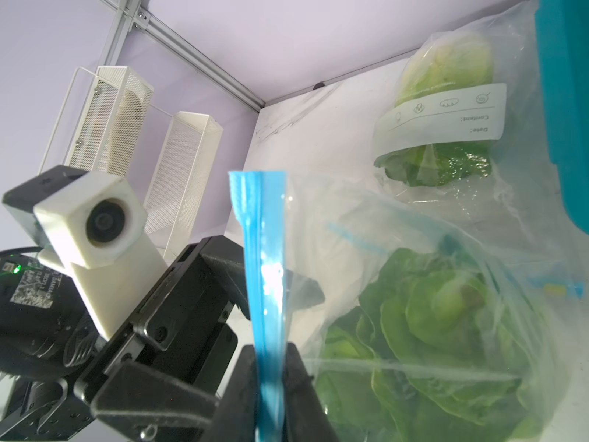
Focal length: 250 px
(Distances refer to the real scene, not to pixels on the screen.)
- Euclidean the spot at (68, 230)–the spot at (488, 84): 34.8 centimeters.
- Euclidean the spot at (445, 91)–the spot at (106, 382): 35.6 centimeters.
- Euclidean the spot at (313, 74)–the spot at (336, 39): 12.4 centimeters.
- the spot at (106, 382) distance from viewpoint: 10.5 centimeters.
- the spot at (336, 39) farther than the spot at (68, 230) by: 39.6 centimeters.
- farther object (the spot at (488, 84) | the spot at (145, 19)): The spot at (145, 19).
